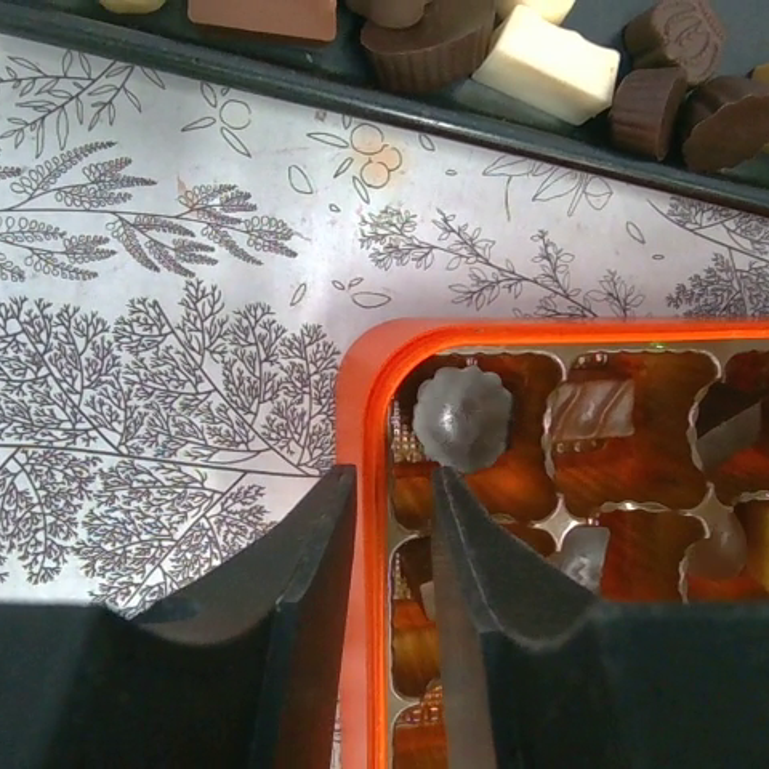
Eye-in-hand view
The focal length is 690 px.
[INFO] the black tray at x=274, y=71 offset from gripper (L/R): 3 cm to the left
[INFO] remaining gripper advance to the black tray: 8 cm
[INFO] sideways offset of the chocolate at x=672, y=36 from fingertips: 8 cm to the right
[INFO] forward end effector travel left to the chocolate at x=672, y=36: 12 cm
